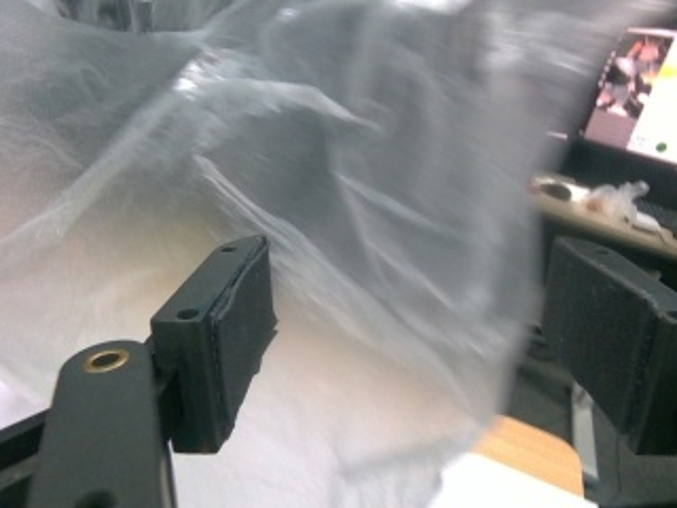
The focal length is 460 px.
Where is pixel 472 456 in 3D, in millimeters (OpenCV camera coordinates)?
(117, 176, 391)

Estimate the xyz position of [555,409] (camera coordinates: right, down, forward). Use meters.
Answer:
(0.761, 0.546, 1.556)

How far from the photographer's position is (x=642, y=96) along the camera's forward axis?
122.8cm

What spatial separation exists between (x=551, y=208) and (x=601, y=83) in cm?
51.7

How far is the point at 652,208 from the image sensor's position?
1168 mm

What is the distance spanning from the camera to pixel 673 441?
0.069 m

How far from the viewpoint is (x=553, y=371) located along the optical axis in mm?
1754

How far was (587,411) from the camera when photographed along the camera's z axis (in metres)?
1.519

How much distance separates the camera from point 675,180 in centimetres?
124.5

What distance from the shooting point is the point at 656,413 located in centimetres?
6.8

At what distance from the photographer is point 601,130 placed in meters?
1.306

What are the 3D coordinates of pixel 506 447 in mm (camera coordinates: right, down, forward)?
(161, 186, 429)

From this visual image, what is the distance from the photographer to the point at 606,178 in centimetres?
135.5
